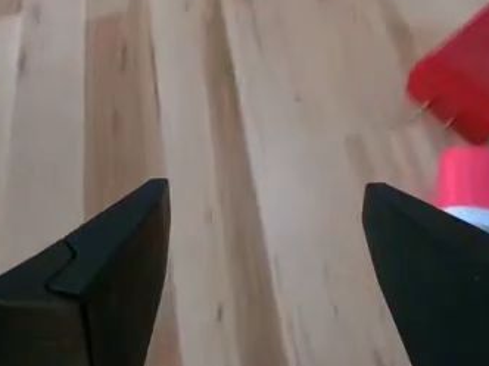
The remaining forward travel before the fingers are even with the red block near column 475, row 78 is 112 mm.
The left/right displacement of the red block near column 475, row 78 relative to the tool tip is 103 mm to the right.
